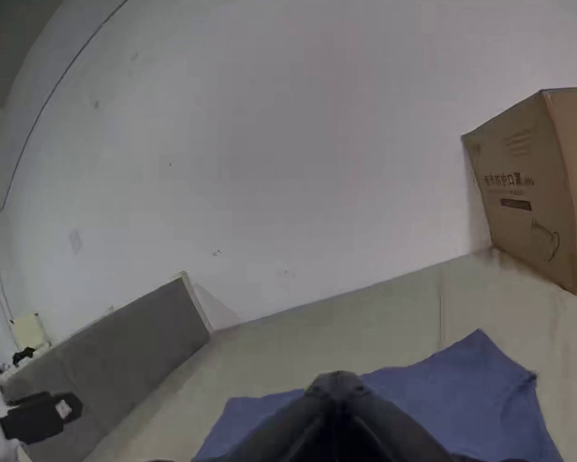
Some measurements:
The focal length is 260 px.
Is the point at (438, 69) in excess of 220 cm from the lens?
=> No
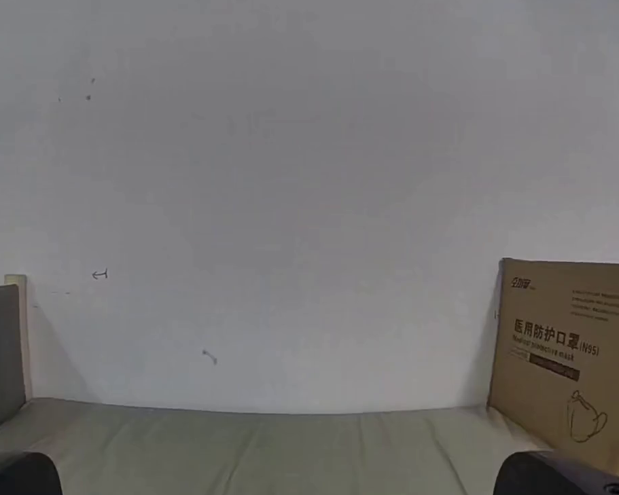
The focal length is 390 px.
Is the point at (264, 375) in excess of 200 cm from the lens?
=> No
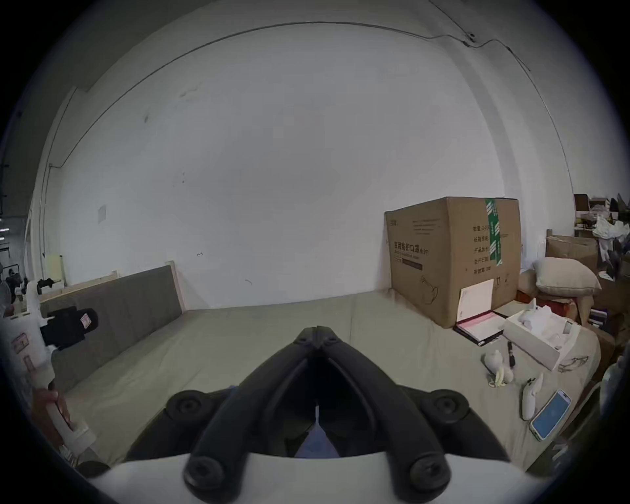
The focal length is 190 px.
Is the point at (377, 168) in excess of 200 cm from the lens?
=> No
